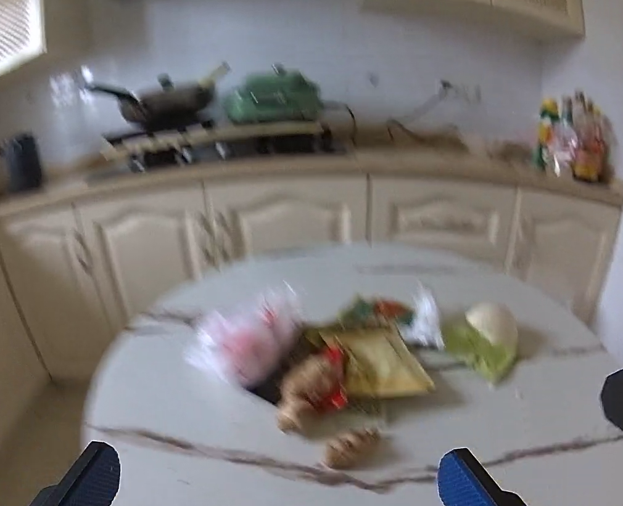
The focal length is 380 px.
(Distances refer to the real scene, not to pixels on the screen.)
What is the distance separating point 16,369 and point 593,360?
1.542m

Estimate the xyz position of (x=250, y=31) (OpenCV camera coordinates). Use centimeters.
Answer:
(-20.6, -87.2, 134.9)

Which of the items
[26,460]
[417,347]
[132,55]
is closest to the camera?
[417,347]

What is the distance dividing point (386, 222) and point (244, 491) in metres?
0.887

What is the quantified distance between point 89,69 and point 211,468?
1720 millimetres

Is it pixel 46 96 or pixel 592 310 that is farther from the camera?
pixel 46 96

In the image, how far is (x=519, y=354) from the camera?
0.336m

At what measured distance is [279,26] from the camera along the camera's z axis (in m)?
1.342

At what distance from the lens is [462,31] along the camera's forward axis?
4.335 ft

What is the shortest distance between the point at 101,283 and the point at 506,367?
3.741 feet

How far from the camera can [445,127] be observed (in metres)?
1.455

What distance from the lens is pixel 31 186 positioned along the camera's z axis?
1.218 m

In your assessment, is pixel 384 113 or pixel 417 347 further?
pixel 384 113

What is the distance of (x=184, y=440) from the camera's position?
0.808 ft

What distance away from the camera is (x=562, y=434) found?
237 millimetres

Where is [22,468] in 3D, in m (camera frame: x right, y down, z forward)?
(-0.925, 0.638, 0.876)

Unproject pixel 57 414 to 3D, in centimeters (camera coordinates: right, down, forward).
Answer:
(-90.9, 53.6, 111.7)

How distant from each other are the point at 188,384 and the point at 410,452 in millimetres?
186

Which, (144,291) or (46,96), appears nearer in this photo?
(144,291)

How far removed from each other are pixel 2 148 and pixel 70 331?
109.1 cm

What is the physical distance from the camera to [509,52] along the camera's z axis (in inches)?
52.55

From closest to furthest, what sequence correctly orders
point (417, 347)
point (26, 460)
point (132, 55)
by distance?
1. point (417, 347)
2. point (26, 460)
3. point (132, 55)

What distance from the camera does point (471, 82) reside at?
1.390m
